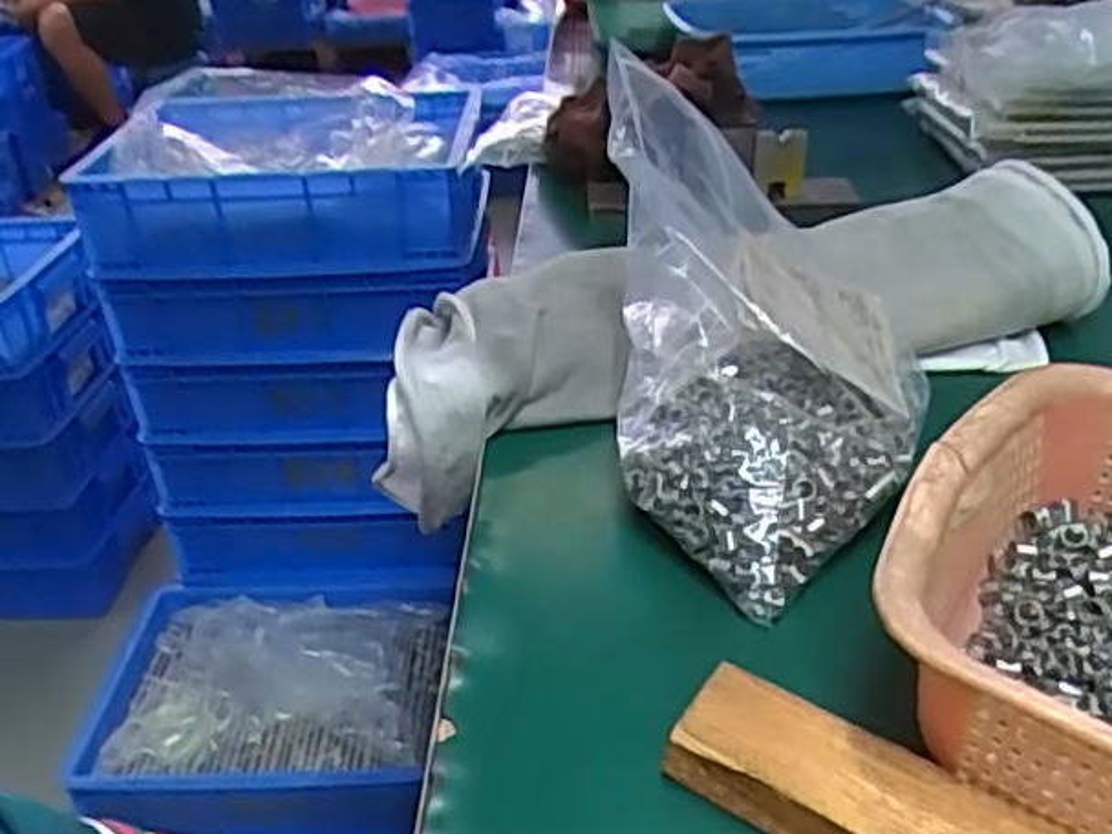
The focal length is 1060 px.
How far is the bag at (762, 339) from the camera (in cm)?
51.6
